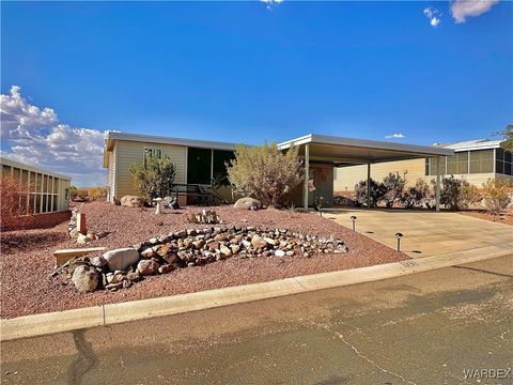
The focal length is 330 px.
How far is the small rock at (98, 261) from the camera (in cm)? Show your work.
Endpoints: (89, 261), (106, 261)
Physical span ≈ 27.9 cm
Span in pixels = 106 − 89 = 17 px
Depth = focal length × physical span ÷ span in pixels = 330 × 27.9 ÷ 17 = 541.6 cm
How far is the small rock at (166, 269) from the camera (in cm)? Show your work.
Endpoints: (158, 271), (175, 266)
Physical span ≈ 31.3 cm
Span in pixels = √((175 − 158)² + (271 − 266)²) = 18 px
Depth = focal length × physical span ÷ span in pixels = 330 × 31.3 ÷ 18 = 573.8 cm
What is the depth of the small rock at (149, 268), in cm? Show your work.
Endpoints: (136, 267), (159, 267)
Physical span ≈ 39.1 cm
Span in pixels = 159 − 136 = 23 px
Depth = focal length × physical span ÷ span in pixels = 330 × 39.1 ÷ 23 = 561.0 cm
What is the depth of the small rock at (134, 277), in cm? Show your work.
Endpoints: (126, 277), (141, 277)
Physical span ≈ 25.7 cm
Span in pixels = 141 − 126 = 15 px
Depth = focal length × physical span ÷ span in pixels = 330 × 25.7 ÷ 15 = 565.4 cm
